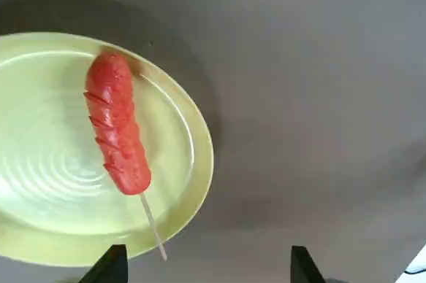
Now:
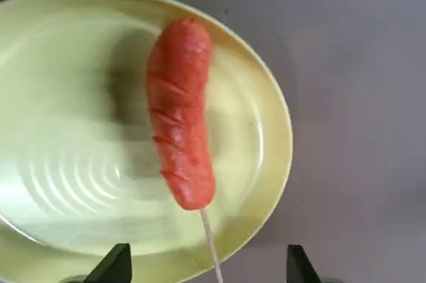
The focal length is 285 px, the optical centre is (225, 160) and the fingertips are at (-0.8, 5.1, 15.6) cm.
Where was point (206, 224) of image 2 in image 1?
[148, 207]
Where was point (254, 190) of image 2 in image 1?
[190, 181]
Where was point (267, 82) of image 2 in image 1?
[184, 97]
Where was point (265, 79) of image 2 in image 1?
[182, 94]
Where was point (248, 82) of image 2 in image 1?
[172, 96]
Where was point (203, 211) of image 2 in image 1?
[142, 196]
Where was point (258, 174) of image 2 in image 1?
[192, 169]
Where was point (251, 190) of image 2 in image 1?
[188, 181]
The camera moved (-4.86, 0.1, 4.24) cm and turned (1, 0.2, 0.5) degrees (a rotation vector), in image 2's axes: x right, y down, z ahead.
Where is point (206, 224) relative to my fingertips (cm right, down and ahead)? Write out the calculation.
Same point in image 1: (148, 207)
Lens distortion: small
Corrected for the turn = (148, 207) rotated by (-1, -0.2, -0.5) degrees = (147, 213)
Shift in x = 147 − 206 = -59 px
Pixels from centre = 147 − 225 = -78 px
Depth = (focal length × move right − pixels from centre × move ahead) ÷ shift = (285 × (-4.86) − (-78) × 4.24) ÷ (-59) = (-1385.1 − (-330.72)) ÷ (-59) = -1054.38 ÷ (-59) = 17.9 cm
Right of the camera = (x − centre x) × depth ÷ focal length = (206 − 225) × 17.9 ÷ 285 = -1.2 cm
Down from the camera = (y − centre y) × depth ÷ focal length = (224 − 160) × 17.9 ÷ 285 = 4.0 cm
From the fingertips = (right, down, depth) − fingertips = (-1.2, 4.0, 17.9) − (-0.8, 5.1, 15.6) = (-0.4, -1.1, 2.3) cm
Would the fingertips close on that exact spot? no
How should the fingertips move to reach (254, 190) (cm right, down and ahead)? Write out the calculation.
Same point in image 1: (190, 181)
Lens distortion: small
Corrected for the turn = (190, 181) rotated by (-1, -0.2, -0.5) degrees = (189, 186)
Shift in x = 189 − 254 = -65 px
Pixels from centre = 189 − 225 = -36 px
Depth = (focal length × move right − pixels from centre × move ahead) ÷ shift = (285 × (-4.86) − (-36) × 4.24) ÷ (-65) = (-1385.1 − (-152.64)) ÷ (-65) = -1232.46 ÷ (-65) = 19.0 cm
Right of the camera = (x − centre x) × depth ÷ focal length = (254 − 225) × 19.0 ÷ 285 = 1.9 cm
Down from the camera = (y − centre y) × depth ÷ focal length = (190 − 160) × 19.0 ÷ 285 = 2.0 cm
From the fingertips = (right, down, depth) − fingertips = (1.9, 2.0, 19.0) − (-0.8, 5.1, 15.6) = (2.7, -3.1, 3.4) cm
Would the fingertips close on that exact spot? no
